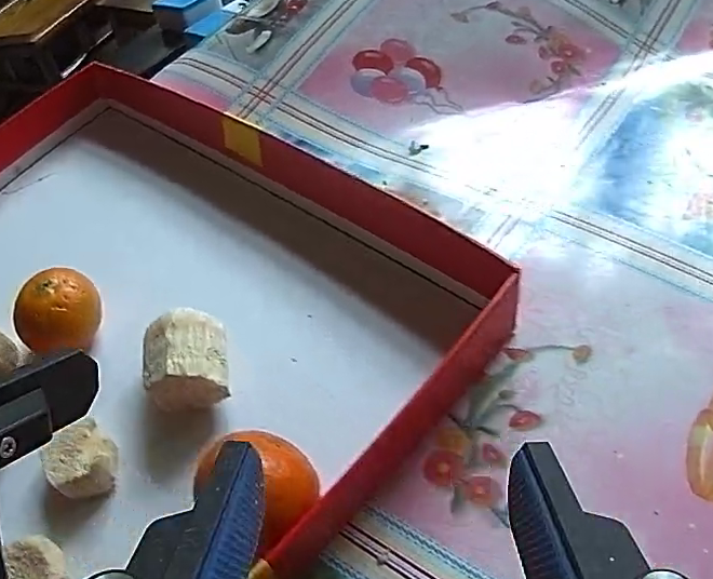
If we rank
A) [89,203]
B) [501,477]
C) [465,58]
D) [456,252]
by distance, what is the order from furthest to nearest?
[465,58] > [89,203] > [456,252] > [501,477]

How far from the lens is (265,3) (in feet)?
1.186

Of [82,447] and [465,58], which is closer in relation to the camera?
[82,447]

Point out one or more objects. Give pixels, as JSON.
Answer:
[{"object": "corner orange", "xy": [280, 477]}]

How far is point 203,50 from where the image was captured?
13.87 inches

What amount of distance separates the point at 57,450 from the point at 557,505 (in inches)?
6.24

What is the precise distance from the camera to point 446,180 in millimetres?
279

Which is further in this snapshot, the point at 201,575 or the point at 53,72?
the point at 53,72

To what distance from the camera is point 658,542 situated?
0.164m

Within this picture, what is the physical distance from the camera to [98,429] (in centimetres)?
19.9

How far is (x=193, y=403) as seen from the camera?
204mm

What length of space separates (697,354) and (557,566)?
0.147 m

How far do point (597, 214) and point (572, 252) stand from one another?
0.082ft

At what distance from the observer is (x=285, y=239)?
0.258m

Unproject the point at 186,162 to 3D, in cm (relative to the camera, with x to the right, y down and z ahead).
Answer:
(-7.9, -5.9, 29.9)

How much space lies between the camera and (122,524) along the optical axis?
0.188 metres

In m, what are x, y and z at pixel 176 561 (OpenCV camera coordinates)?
(-0.024, 0.036, 0.081)

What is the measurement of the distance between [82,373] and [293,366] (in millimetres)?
81
